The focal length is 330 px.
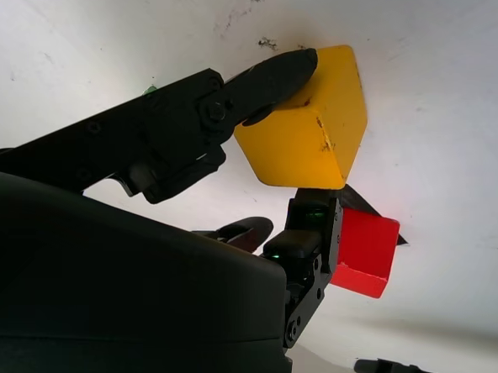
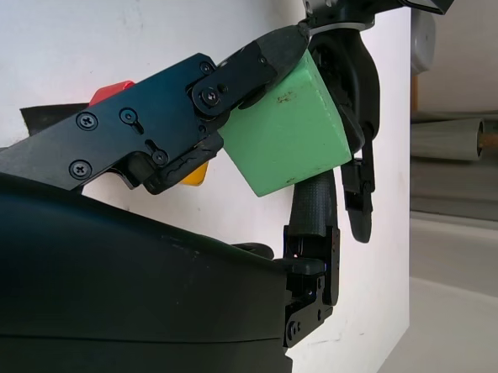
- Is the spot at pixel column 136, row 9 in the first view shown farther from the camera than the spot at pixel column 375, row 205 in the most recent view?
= No.
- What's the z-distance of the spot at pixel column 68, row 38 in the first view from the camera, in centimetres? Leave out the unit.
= 23.6
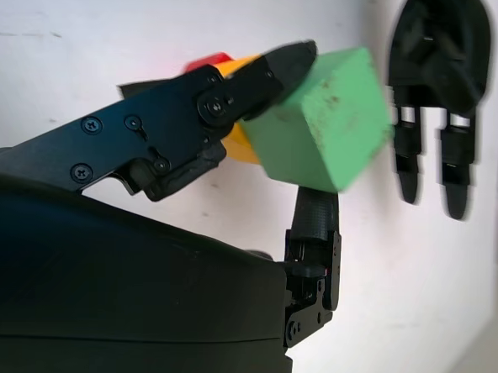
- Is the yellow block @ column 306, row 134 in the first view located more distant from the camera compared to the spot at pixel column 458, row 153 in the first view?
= No.
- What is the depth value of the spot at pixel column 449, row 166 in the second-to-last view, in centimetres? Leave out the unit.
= 219.6
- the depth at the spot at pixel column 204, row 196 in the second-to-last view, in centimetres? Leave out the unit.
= 33.7
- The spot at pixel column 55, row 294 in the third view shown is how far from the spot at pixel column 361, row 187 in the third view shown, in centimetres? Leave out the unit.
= 38.4
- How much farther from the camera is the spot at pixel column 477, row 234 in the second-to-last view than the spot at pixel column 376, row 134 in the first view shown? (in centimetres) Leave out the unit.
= 127.0
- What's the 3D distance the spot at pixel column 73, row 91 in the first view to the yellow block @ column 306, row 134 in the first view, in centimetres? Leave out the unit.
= 24.8
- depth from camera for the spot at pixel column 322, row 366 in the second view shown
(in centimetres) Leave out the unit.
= 54.0
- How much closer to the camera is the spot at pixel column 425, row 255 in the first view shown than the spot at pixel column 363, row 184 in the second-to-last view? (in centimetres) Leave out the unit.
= 5.2
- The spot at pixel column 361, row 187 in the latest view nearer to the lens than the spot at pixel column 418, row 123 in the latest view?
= No.
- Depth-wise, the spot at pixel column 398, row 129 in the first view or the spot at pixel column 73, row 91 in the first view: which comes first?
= spot at pixel column 398, row 129 in the first view
